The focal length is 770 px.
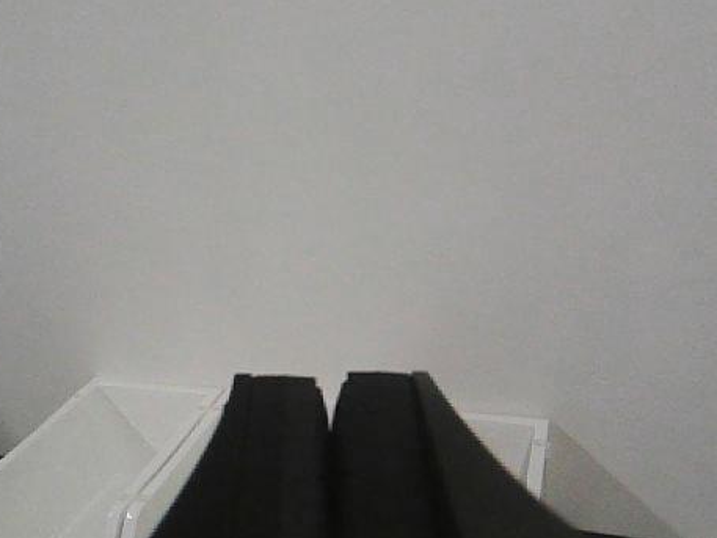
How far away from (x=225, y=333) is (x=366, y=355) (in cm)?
15.0

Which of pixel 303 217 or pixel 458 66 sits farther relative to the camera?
pixel 303 217

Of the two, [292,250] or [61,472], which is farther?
[61,472]

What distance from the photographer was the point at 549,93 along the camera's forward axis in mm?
627

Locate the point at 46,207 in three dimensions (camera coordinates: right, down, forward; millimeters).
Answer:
(-328, -64, 806)

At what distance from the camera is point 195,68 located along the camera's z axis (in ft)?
2.303

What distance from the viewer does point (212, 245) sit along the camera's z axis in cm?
76.6

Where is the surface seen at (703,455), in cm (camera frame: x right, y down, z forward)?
(29.9, 16.2, 70.3)

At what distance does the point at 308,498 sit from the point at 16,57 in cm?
77.9

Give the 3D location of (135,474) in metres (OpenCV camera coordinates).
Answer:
(-0.247, 0.228, 0.870)

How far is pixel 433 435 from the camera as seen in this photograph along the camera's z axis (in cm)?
9.9

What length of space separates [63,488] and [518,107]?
1.921ft

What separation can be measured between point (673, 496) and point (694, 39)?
1.316 ft

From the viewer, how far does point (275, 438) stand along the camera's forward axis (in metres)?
0.098

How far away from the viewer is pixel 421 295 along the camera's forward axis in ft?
2.373

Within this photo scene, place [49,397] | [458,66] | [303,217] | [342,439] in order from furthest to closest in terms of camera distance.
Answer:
[49,397] > [303,217] > [458,66] > [342,439]

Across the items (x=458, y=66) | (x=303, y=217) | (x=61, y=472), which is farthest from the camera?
(x=61, y=472)

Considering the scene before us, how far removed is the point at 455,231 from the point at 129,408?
42.2 cm

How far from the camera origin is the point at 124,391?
85.4cm

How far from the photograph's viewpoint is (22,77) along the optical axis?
0.756m

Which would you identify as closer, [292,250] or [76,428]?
[292,250]

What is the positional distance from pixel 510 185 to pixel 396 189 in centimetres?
10.0

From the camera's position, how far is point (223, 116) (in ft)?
2.335
